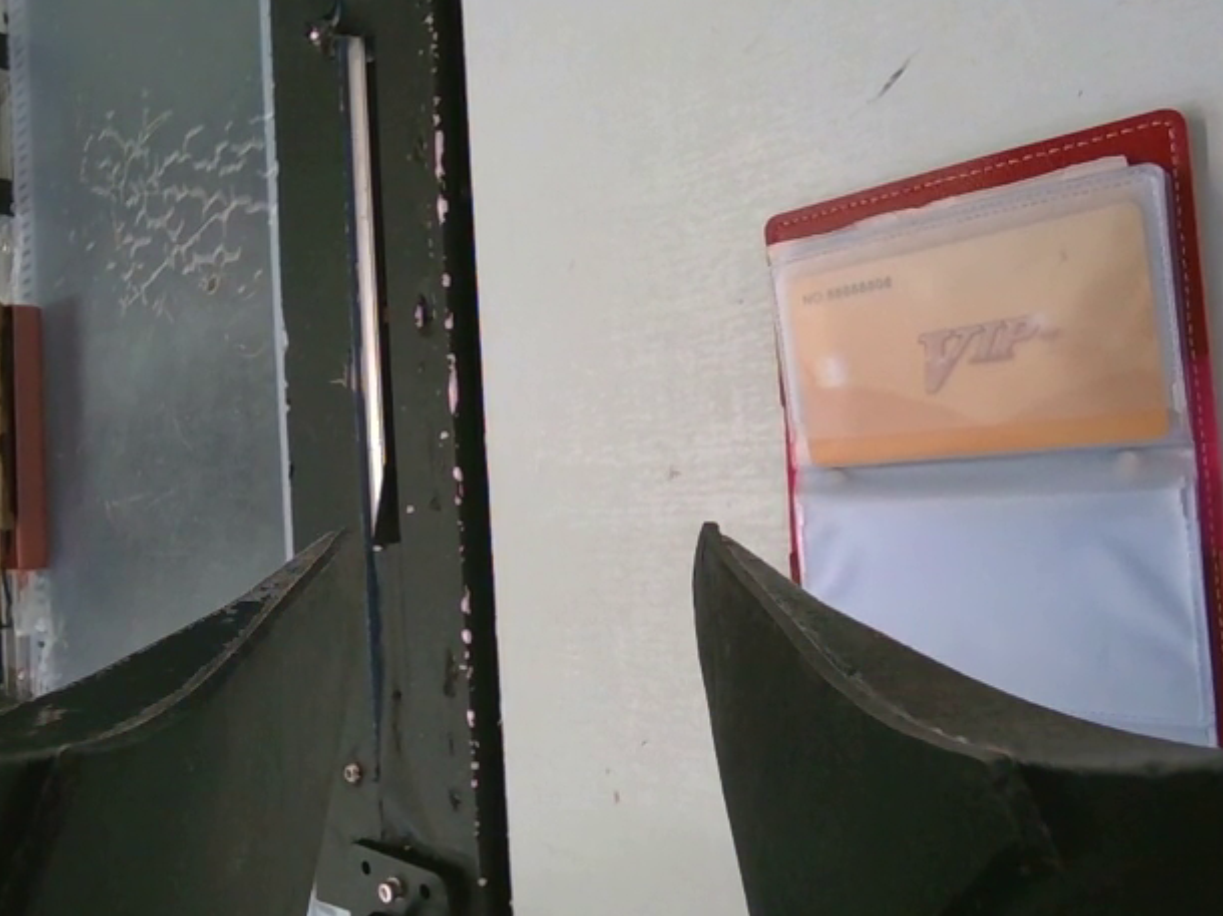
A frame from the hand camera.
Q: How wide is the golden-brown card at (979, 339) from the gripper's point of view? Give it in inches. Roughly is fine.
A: 2in
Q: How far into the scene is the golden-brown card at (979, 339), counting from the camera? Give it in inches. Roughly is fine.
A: 9in
